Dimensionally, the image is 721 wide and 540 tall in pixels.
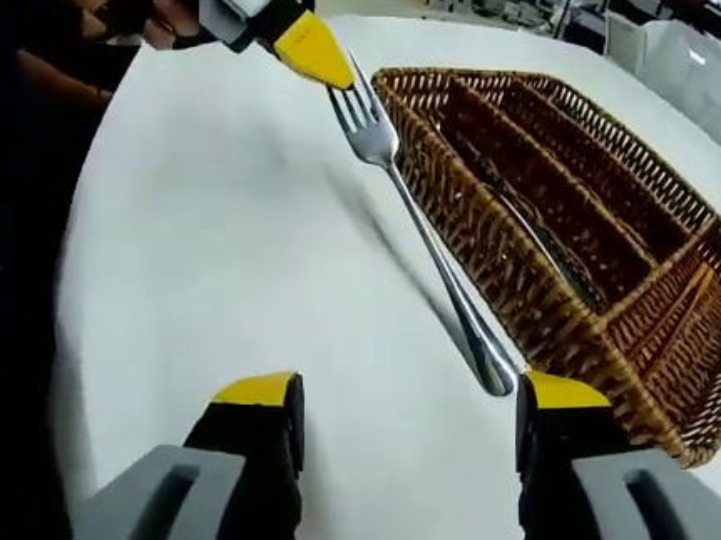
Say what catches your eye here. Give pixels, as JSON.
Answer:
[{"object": "silver fork", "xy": [429, 239]}, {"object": "basket", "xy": [654, 390]}, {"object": "round white table", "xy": [236, 266]}]

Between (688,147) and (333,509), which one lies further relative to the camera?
(688,147)

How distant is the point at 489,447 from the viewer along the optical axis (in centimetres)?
17.6

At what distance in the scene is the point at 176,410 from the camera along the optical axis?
0.672 feet

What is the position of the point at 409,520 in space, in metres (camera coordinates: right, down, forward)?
(0.020, 0.135, 0.152)

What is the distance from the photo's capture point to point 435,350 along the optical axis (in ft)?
0.75

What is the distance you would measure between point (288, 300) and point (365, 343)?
0.07 m

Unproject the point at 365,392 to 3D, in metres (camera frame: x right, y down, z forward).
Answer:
(0.002, 0.076, 0.211)

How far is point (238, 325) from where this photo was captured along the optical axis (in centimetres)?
25.5

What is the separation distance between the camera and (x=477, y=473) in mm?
165

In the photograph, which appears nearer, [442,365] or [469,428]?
[469,428]

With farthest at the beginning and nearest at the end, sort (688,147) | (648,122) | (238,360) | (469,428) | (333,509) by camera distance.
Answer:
(648,122) > (688,147) > (238,360) > (469,428) > (333,509)

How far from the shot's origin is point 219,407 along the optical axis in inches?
3.53

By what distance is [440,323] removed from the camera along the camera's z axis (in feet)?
0.80

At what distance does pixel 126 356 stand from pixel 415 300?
23.9 centimetres

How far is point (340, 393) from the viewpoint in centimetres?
21.2

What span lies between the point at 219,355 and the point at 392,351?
12.2 cm

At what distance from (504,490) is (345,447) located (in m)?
0.09
